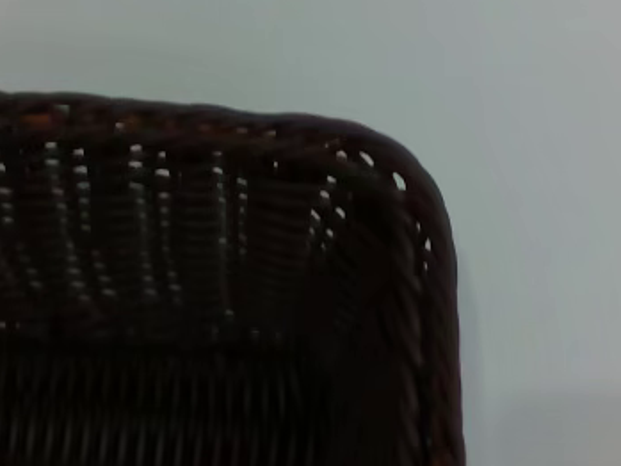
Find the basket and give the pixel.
x=88, y=379
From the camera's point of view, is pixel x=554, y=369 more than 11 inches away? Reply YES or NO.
YES
